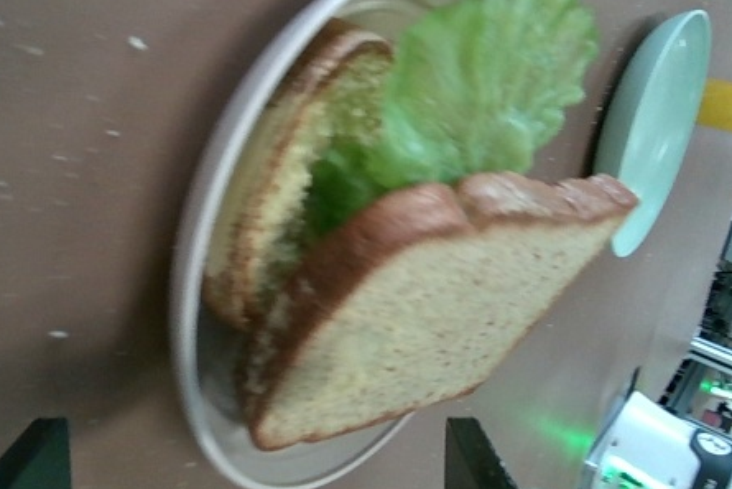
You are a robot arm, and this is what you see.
What is the projected distance from the fingertips to the brown speckled top slice at (428, 298) along the approach direction? I need it in m. Answer in JSON.
Answer:
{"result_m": 0.022}
how far left right up down to get on the brown speckled top slice at (428, 298)
I need it in m. Answer in JSON. Count right and up as positive.
Answer:
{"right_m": 0.047, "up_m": 0.029}
